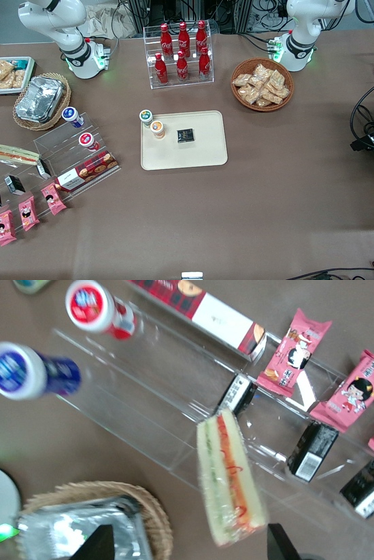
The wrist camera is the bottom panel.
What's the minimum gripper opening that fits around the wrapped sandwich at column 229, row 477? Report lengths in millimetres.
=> Around 56 millimetres across.
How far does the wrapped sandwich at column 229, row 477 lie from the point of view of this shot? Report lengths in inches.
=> 10.3 inches from the camera.
